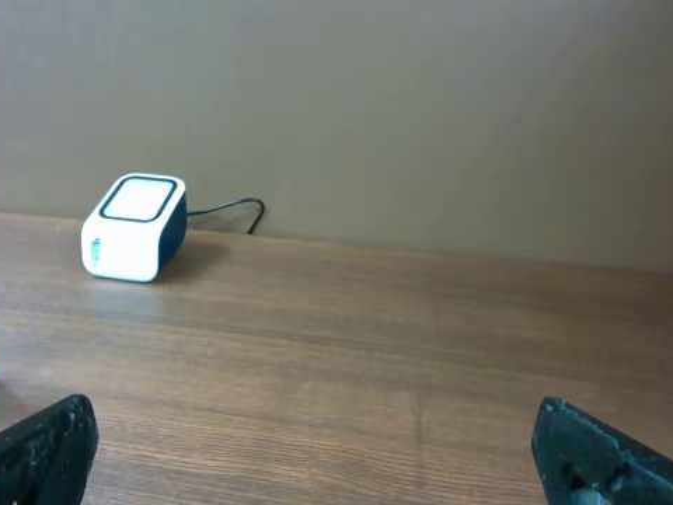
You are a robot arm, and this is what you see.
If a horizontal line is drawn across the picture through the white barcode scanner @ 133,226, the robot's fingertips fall below it.
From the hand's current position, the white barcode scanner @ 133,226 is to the left.
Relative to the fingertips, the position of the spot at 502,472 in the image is lower.
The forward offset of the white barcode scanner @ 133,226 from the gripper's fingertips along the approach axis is 38.8 centimeters.
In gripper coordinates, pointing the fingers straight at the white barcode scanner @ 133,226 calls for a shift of 20.0 centimeters to the left and 11.0 centimeters down.
